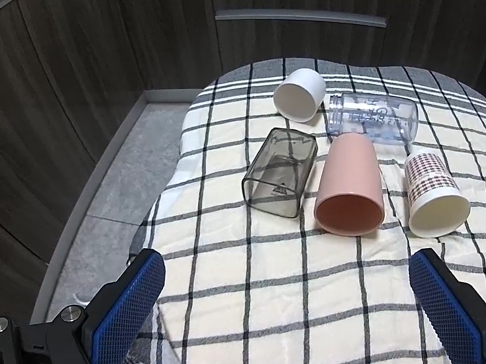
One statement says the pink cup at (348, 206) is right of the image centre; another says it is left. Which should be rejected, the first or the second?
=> the second
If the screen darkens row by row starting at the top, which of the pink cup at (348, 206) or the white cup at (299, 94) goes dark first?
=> the white cup
